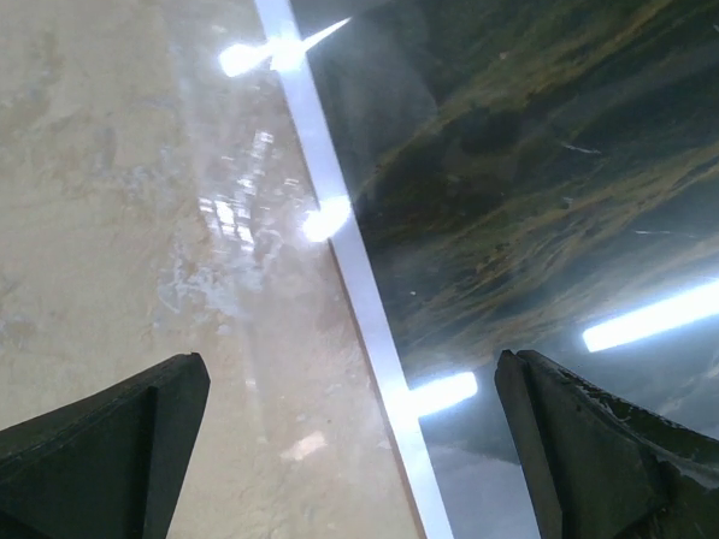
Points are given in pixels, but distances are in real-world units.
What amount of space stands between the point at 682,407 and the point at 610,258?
0.220 ft

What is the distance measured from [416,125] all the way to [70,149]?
150 mm

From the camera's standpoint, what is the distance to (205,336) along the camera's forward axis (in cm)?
23.6

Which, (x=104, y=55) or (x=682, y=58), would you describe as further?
(x=104, y=55)

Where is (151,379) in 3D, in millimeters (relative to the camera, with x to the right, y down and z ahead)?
(-47, 25, 118)

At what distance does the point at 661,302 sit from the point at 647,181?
0.149 feet

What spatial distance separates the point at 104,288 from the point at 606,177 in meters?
0.218

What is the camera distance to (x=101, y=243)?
0.775 ft

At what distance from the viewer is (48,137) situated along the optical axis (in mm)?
229

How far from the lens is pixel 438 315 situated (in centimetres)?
20.7

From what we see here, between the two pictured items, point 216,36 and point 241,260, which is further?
point 241,260

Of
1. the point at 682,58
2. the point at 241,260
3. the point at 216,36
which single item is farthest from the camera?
the point at 241,260

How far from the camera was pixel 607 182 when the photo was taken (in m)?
0.179

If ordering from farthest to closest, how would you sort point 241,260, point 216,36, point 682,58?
1. point 241,260
2. point 216,36
3. point 682,58

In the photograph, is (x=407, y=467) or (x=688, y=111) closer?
(x=688, y=111)

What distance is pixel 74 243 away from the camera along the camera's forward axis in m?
0.240

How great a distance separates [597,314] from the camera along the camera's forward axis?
0.628 ft

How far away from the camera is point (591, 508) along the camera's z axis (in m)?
0.091

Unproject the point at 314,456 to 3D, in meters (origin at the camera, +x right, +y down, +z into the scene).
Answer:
(-0.020, 0.087, 0.240)

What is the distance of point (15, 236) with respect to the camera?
0.246 m

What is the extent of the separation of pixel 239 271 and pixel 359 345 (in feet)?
0.198

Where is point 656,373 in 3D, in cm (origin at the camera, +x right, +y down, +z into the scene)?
(11.4, 4.0, 19.2)

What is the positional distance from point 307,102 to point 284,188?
0.034m
